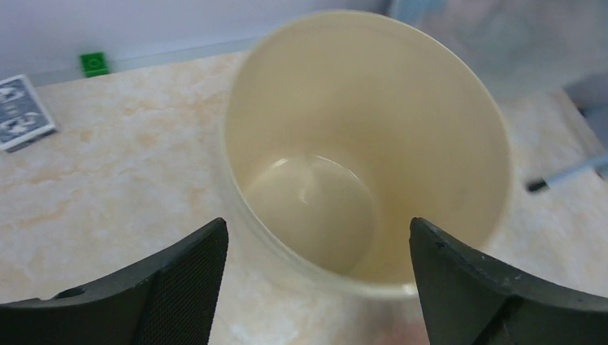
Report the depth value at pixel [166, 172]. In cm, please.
about 47.3 cm

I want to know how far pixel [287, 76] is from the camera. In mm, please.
about 343 mm

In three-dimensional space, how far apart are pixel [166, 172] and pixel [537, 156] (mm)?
about 615 mm

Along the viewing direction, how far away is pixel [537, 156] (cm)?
about 60.6 cm

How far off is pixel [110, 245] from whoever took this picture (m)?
about 0.427 m

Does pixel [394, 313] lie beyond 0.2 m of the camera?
yes

